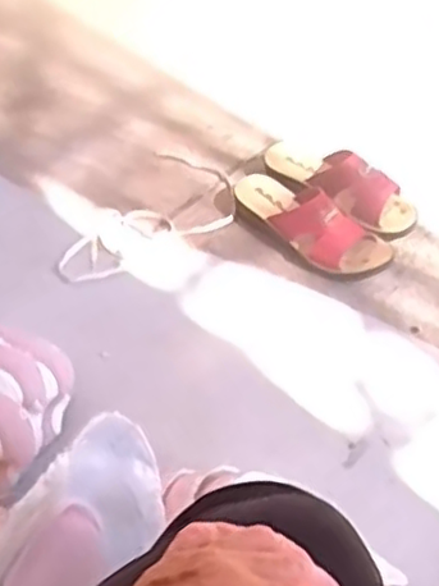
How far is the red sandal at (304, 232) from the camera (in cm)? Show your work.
Edge pixels: (243, 177), (375, 273)
Real size ≈ 20.6 cm
Size in pixels = sqrt((375 - 243)^2 + (273 - 177)^2) = 163 px
Focal length ≈ 810 px
Depth = focal length * real size / size in pixels = 810 * 20.6 / 163 = 102.4 cm
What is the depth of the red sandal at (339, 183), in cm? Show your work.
Edge pixels: (271, 145), (417, 221)
Real size ≈ 22.0 cm
Size in pixels = sqrt((417 - 271)^2 + (221 - 145)^2) = 165 px
Depth = focal length * real size / size in pixels = 810 * 22.0 / 165 = 108.0 cm
